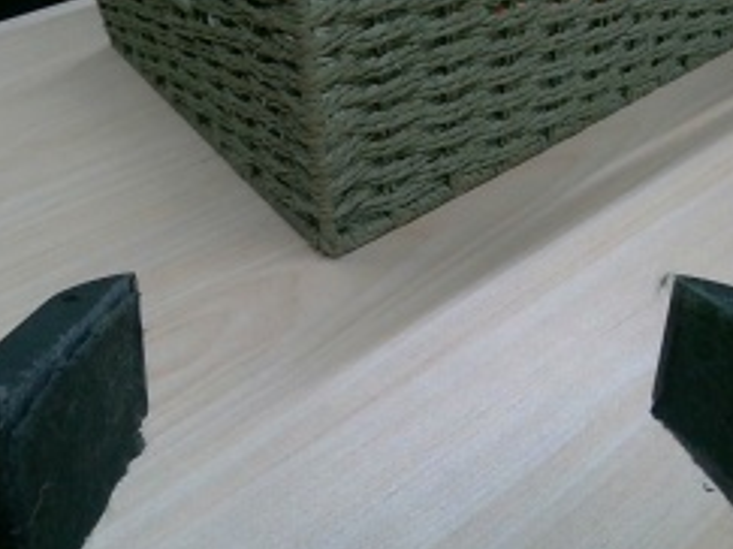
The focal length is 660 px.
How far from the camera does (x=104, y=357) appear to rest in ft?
0.279

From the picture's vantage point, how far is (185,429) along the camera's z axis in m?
0.202

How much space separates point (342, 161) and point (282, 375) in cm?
7.6

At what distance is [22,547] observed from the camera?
68 millimetres

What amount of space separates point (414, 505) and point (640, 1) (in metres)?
0.230

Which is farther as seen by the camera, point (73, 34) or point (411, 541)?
point (73, 34)

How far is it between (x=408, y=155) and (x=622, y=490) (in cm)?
13.3

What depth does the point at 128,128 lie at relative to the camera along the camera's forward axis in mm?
328

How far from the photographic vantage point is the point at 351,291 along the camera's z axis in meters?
0.240

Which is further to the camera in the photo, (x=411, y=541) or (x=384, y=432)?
(x=384, y=432)

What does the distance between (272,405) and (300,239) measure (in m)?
0.078

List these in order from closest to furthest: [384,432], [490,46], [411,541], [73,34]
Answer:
[411,541]
[384,432]
[490,46]
[73,34]

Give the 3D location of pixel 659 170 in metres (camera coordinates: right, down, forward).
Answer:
(0.123, -0.044, 0.280)

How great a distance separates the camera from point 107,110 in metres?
0.342

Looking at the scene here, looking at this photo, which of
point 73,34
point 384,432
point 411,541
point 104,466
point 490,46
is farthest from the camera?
point 73,34

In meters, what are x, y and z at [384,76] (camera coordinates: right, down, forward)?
(0.006, -0.067, 0.221)

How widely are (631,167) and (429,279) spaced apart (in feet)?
0.358

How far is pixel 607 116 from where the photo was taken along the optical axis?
0.309 metres

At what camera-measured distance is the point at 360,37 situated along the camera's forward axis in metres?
0.207

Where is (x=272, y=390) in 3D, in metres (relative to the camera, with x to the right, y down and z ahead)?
(-0.030, 0.038, 0.211)

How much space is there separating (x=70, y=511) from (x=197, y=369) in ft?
0.467

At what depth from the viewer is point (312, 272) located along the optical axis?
24.8cm

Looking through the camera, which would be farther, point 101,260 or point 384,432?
point 101,260
